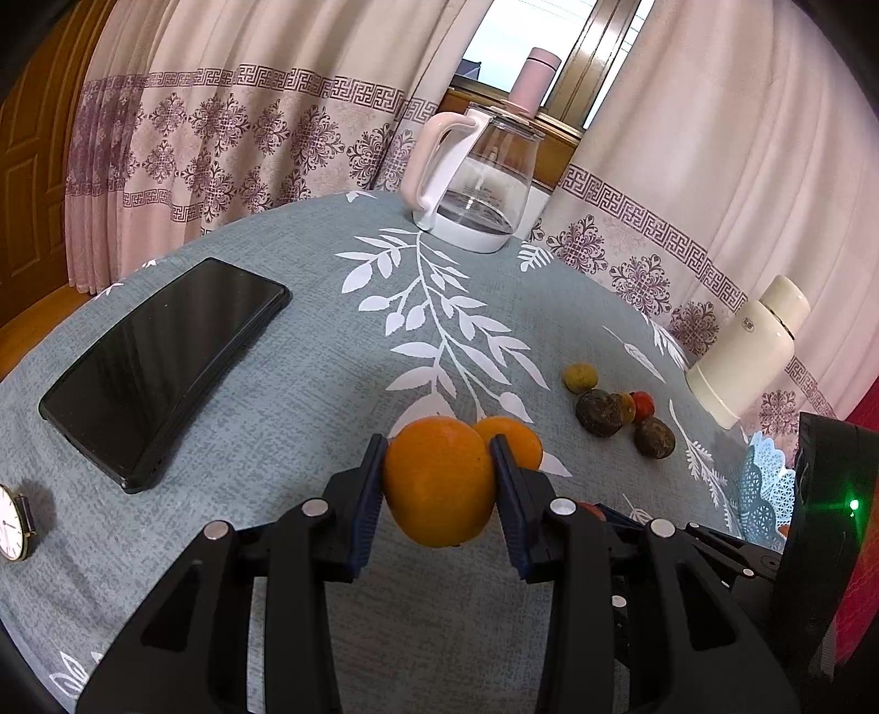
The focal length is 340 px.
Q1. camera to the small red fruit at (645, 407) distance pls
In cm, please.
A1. Depth: 26.6 centimeters.

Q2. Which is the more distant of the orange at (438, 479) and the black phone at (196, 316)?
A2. The black phone is more distant.

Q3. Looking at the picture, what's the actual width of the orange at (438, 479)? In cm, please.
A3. About 3.4 centimeters across.

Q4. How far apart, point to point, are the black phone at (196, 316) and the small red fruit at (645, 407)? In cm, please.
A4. Roughly 35.4 centimeters in a straight line.

